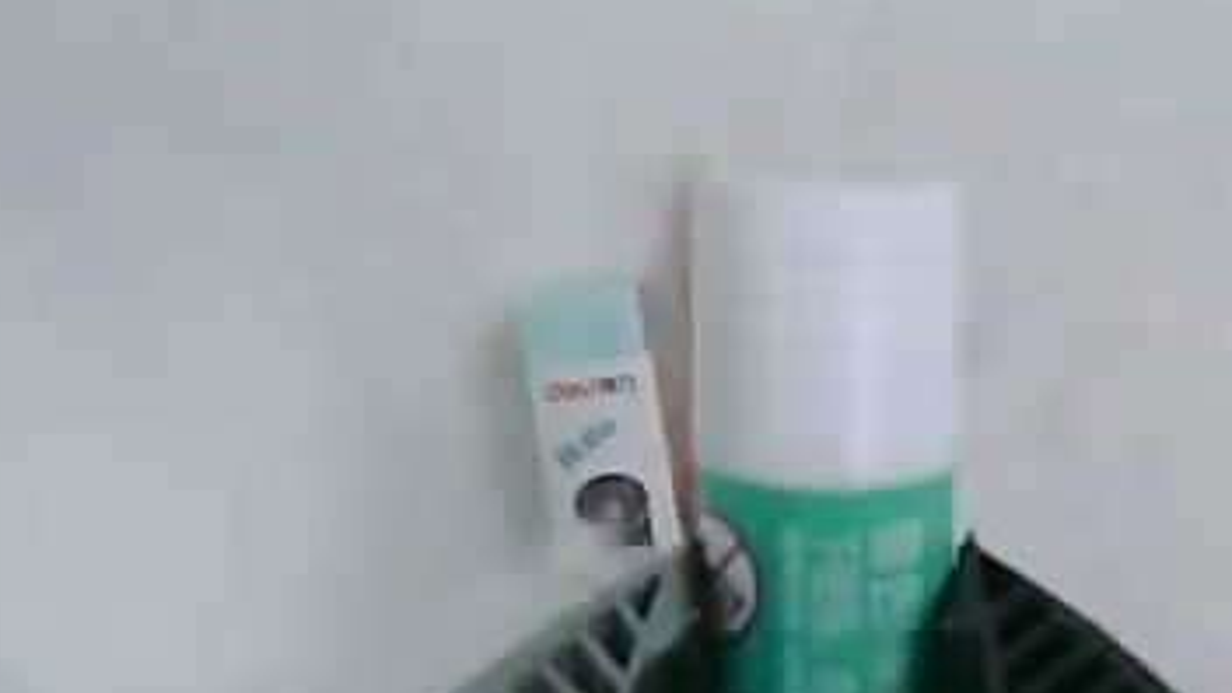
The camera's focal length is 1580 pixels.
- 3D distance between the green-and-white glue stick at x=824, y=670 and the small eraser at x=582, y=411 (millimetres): 91
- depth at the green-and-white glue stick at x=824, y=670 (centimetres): 13
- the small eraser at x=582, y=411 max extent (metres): 0.04
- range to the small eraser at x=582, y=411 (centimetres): 21
